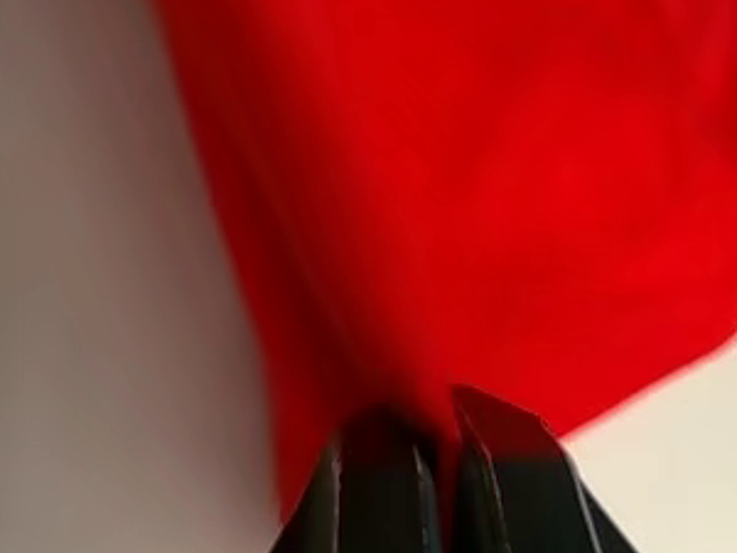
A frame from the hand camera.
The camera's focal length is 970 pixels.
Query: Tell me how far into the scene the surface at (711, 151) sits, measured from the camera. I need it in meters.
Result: Looks like 0.228 m.
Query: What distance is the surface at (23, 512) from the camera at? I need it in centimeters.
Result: I'd estimate 9.7 cm.
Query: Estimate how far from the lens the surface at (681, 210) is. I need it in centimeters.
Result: That's 21.0 cm.
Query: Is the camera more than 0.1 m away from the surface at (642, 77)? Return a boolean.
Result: true
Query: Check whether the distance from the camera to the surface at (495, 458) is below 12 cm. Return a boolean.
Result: true
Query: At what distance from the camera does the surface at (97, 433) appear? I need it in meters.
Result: It's 0.104 m away.
